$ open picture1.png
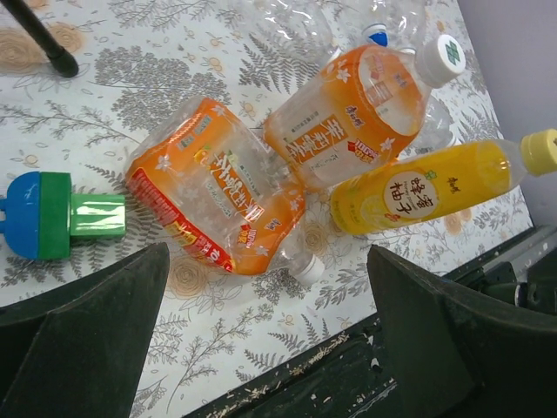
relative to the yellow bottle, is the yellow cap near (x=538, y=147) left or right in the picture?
right
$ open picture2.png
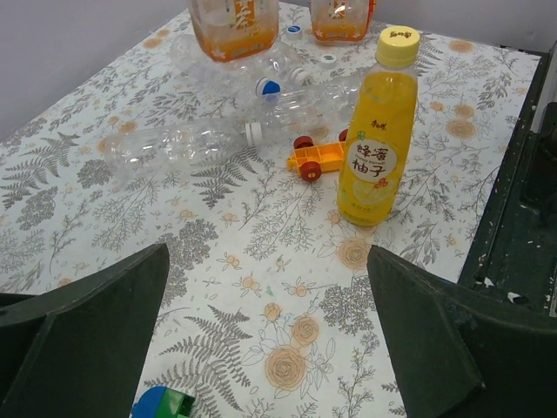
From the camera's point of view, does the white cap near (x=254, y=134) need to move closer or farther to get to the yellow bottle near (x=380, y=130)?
closer
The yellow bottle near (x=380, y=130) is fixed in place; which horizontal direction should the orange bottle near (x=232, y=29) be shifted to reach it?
right
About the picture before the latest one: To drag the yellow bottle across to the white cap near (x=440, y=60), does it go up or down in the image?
up
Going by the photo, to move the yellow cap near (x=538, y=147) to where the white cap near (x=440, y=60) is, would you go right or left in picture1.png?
left
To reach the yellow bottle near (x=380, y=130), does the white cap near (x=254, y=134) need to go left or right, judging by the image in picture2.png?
right
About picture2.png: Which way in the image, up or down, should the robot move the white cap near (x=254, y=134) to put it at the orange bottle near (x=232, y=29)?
up
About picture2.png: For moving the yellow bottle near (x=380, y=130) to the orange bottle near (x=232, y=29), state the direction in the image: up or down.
up
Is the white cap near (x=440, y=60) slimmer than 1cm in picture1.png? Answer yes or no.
No
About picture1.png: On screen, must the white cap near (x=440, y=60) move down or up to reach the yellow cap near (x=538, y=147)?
down
